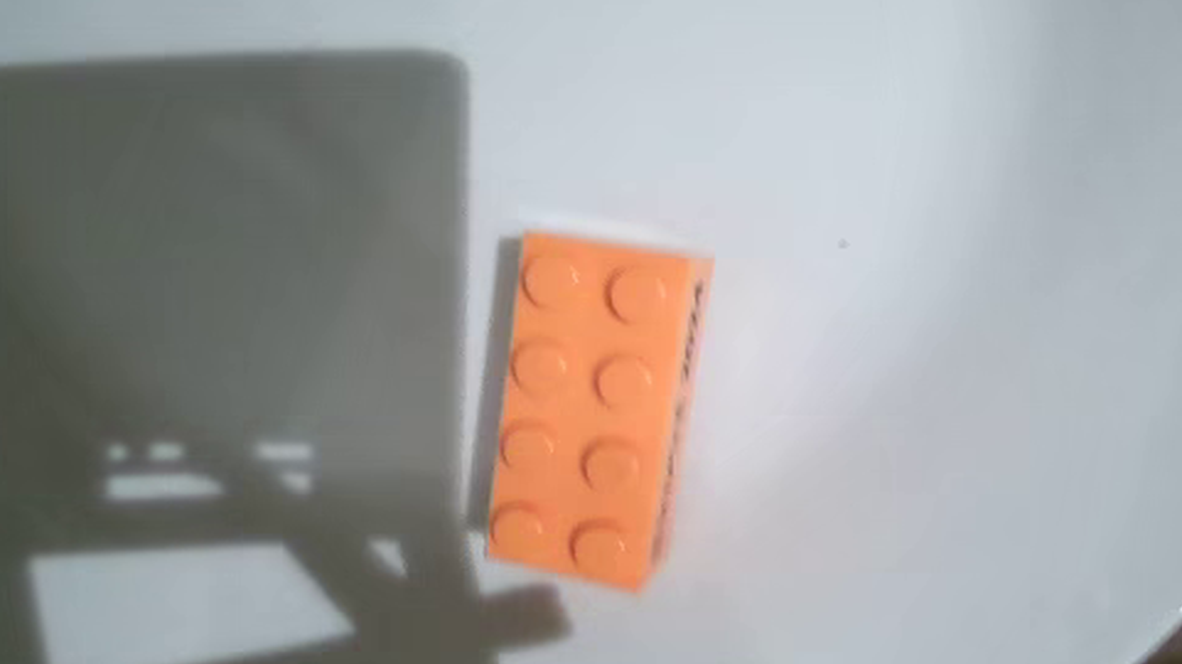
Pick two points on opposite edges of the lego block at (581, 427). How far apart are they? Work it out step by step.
Actual size ~ 3.7 cm
Endpoints: (558, 573), (612, 242)
Size in the image = sqrt((612 - 558)**2 + (573 - 242)**2) = 335 px
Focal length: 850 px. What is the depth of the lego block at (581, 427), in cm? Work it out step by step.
Depth = focal length * actual size / size in the image = 850 * 3.7 / 335 = 9.4 cm
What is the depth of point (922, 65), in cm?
9.8
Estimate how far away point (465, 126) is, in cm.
10.6
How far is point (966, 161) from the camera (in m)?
0.10
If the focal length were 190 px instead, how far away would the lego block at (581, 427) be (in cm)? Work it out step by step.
Depth = focal length * actual size / size in the image = 190 * 3.7 / 335 = 2.1 cm
